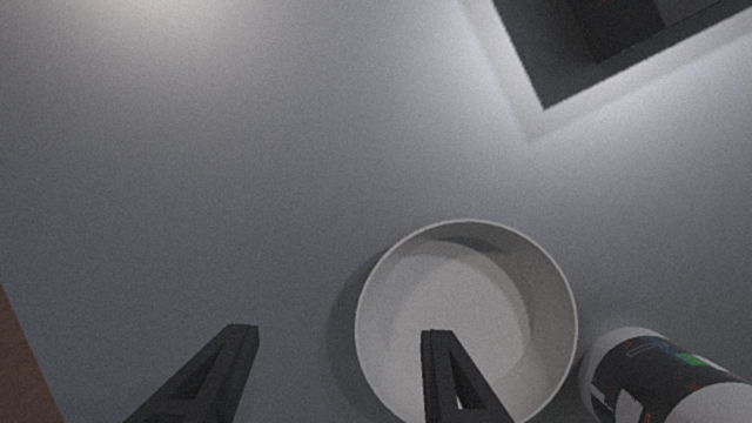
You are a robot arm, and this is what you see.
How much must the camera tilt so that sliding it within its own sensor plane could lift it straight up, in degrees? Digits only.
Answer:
87
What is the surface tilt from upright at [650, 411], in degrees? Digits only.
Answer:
0
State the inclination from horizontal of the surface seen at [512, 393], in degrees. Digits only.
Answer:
67
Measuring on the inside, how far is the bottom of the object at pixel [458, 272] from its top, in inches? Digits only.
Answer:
1.1
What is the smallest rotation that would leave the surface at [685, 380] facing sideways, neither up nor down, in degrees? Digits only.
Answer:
0
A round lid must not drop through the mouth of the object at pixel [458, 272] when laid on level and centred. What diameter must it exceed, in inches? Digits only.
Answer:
3.8
